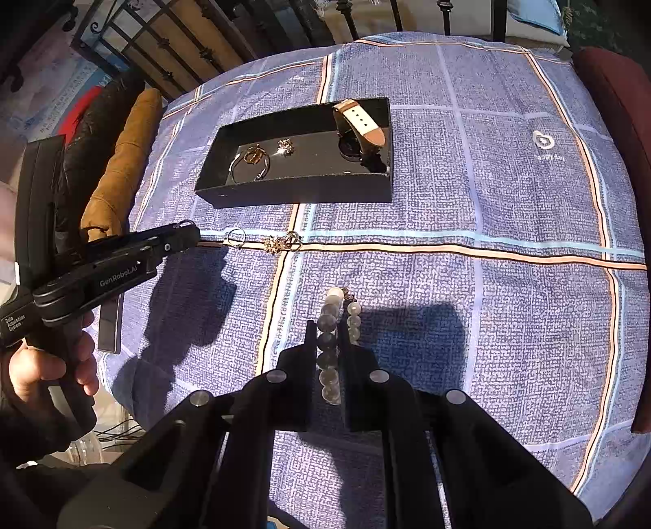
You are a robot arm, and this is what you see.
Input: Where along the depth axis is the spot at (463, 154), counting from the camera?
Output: 19.0 centimetres
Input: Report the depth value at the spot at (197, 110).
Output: 36.2 centimetres
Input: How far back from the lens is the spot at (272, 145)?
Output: 26.8 centimetres
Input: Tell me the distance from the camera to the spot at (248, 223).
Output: 24.5 centimetres
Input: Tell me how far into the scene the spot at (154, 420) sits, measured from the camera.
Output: 20.6 centimetres
